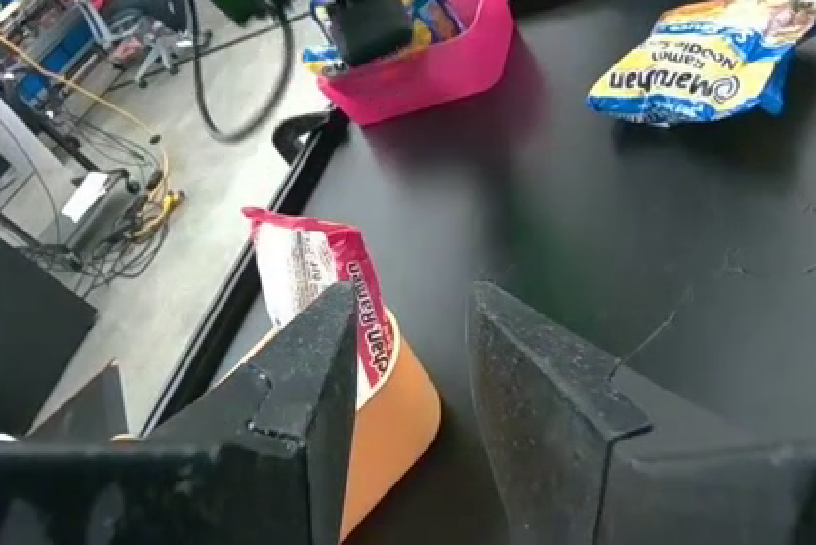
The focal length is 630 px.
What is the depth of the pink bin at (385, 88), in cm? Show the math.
Physical size ≈ 18.6 cm
Edges: (356, 121), (506, 2)
Apparent size = √((506 − 356)² + (121 − 2)²) = 191 px
Depth = focal length × physical size / apparent size = 630 × 18.6 / 191 = 61.4 cm
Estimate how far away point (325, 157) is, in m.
0.678
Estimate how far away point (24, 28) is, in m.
4.315
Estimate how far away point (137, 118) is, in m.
4.267
